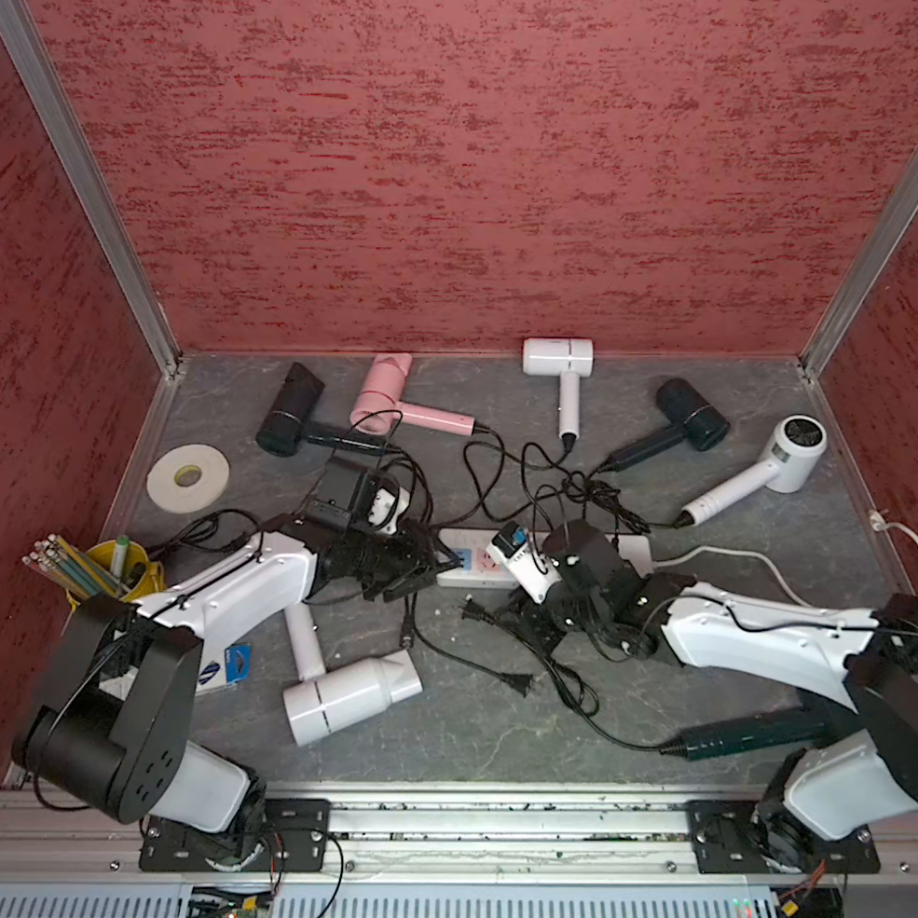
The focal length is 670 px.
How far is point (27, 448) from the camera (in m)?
0.87
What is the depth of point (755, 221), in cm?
104.3
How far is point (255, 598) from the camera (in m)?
0.56
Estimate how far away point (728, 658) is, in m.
0.58
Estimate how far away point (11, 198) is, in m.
0.84
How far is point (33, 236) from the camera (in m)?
0.88
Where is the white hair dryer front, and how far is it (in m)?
(324, 701), 0.788 m
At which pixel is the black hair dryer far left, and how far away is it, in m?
(285, 428), 1.066 m
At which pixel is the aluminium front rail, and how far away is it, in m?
(425, 862), 0.743 m
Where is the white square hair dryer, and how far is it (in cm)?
(569, 359), 115.5 cm
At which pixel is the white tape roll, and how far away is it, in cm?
(187, 478), 105.8 cm
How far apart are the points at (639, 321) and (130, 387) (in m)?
0.89
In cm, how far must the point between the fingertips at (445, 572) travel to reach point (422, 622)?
9.6
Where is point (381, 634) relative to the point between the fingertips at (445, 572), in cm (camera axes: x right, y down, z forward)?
-8.7, 8.9, 3.0
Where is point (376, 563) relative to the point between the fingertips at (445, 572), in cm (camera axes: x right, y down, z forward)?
-7.7, -3.4, -10.6
